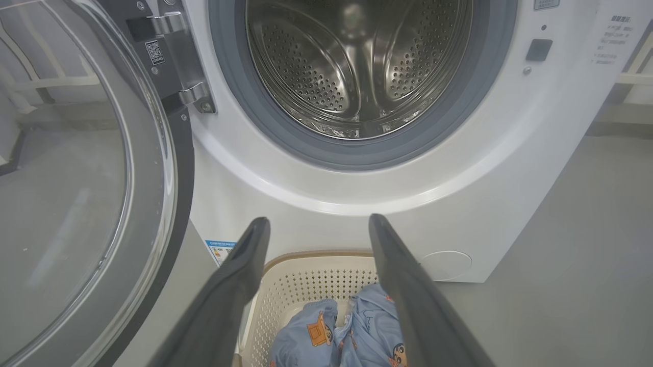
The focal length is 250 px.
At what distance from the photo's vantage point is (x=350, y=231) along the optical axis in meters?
0.44

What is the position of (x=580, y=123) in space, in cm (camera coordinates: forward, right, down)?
(29.1, 31.2, -6.9)

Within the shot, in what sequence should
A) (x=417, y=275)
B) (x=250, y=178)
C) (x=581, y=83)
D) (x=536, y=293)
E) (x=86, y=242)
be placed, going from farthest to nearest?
1. (x=536, y=293)
2. (x=250, y=178)
3. (x=581, y=83)
4. (x=86, y=242)
5. (x=417, y=275)

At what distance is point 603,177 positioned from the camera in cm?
78.0

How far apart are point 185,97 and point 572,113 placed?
458 millimetres

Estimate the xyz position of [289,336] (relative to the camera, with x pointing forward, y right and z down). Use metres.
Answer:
(0.398, -0.057, 0.251)

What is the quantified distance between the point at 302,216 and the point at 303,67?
38.7cm

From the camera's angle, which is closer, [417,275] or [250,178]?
[417,275]

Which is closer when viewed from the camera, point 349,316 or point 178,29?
point 178,29

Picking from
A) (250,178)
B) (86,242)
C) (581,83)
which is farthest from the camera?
(250,178)

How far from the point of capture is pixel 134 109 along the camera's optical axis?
0.19m

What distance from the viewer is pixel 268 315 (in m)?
0.44

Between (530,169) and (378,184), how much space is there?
0.21 m

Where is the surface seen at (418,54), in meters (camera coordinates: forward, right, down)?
(0.583, 0.219, -0.294)

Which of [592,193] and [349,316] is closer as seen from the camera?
[349,316]

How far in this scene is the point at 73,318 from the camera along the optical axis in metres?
0.18

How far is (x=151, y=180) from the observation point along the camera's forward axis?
0.685 feet

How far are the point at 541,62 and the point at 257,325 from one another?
524mm

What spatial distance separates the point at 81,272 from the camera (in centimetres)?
20.9

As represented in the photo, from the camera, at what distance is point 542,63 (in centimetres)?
27.1

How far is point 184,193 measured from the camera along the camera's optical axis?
0.30m

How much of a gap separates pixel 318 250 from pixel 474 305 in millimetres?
331

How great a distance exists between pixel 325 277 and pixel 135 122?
1.335ft
